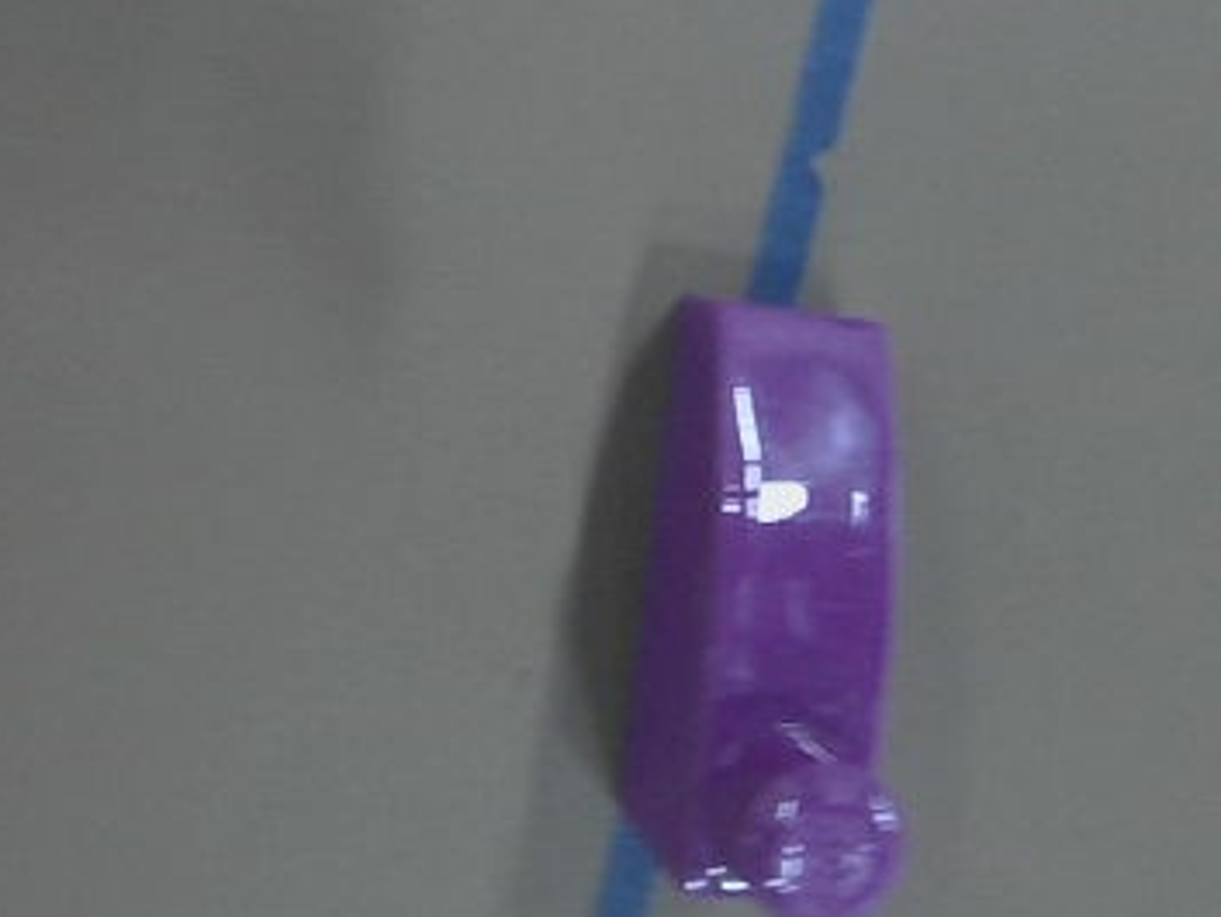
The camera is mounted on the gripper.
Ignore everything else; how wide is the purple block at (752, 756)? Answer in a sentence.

A gripper closing on the purple block at (752, 756) needs an opening of about 41 mm.

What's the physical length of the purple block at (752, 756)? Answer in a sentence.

The span of the purple block at (752, 756) along its longest direction is 91 mm.

